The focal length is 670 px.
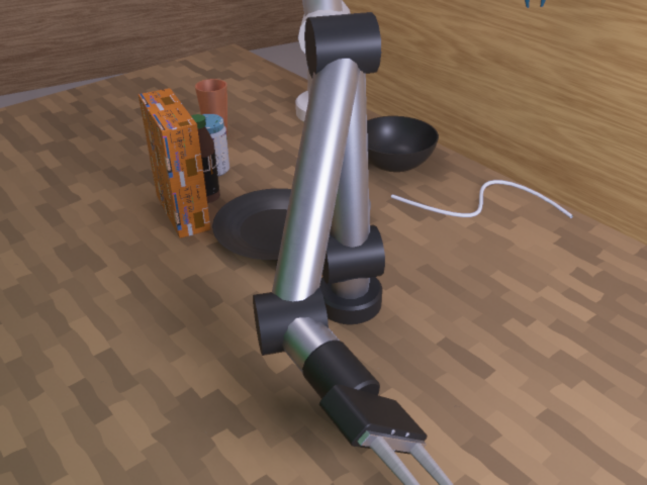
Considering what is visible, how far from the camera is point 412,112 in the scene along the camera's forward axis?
6.224 ft

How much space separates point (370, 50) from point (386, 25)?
3.662 ft

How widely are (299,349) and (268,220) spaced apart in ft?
1.480

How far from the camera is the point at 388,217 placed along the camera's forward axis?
1182 mm

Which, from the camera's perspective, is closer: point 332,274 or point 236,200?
point 332,274

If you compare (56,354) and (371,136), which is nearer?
(56,354)

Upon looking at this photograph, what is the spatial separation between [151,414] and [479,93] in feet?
3.931

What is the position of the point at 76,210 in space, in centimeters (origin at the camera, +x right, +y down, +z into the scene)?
(-44.6, -5.7, 120.6)

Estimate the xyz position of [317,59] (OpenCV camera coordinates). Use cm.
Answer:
(-0.7, -21.7, 78.8)

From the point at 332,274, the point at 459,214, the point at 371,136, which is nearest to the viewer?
the point at 332,274

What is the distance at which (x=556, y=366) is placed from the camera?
896 mm

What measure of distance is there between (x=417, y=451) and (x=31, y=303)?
0.626 meters

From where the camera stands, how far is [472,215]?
1179 mm

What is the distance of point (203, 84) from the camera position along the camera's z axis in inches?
54.83

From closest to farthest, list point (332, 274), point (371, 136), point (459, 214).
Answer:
point (332, 274) < point (459, 214) < point (371, 136)

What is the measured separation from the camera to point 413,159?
1247 mm

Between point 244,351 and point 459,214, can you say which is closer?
point 244,351

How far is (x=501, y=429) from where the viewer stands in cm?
81.3

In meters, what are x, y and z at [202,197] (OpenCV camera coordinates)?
(-0.201, -0.075, 1.111)

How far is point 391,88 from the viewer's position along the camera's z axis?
192.7 cm

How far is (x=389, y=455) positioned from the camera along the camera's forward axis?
63.2 cm

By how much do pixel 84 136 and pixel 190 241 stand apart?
47.9cm

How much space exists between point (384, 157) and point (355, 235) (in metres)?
0.381
